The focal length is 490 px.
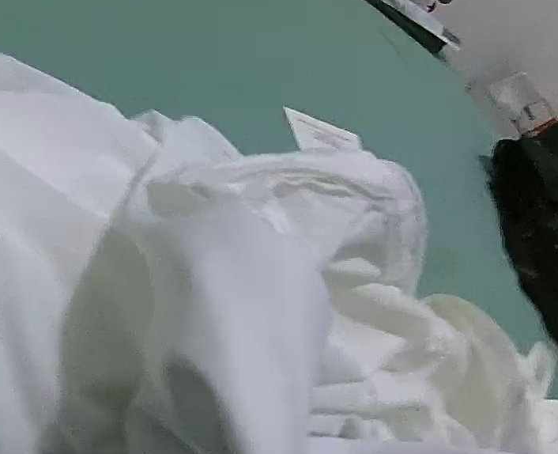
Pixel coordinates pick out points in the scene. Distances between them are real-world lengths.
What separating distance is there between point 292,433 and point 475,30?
7.101 ft

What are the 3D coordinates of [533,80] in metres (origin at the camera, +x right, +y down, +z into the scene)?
(1.233, -0.762, 2.026)

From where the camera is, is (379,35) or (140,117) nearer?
(140,117)

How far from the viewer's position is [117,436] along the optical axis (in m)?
0.10

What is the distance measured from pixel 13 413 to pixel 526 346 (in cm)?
41.8

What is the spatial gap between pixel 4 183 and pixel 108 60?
0.12 metres

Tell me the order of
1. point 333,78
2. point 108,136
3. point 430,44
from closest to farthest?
point 108,136
point 333,78
point 430,44

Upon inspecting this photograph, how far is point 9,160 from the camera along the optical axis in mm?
131

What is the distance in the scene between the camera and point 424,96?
68.1cm

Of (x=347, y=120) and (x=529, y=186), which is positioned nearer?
(x=347, y=120)

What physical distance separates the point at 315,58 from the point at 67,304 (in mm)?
371

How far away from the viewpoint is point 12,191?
126 millimetres

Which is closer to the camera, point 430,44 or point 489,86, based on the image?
point 430,44

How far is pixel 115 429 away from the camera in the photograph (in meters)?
0.11

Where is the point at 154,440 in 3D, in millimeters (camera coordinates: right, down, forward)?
(-24, 41, 85)

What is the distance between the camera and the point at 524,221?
550 millimetres

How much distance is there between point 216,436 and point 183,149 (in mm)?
138

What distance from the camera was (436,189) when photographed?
0.43m

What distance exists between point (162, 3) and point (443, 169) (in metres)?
0.32

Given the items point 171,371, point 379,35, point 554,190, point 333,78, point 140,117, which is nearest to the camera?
point 171,371

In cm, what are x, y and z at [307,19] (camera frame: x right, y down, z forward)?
(4.3, -23.7, 51.9)

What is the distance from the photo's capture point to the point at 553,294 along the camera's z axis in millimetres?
486

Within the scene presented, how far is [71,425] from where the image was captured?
0.339ft
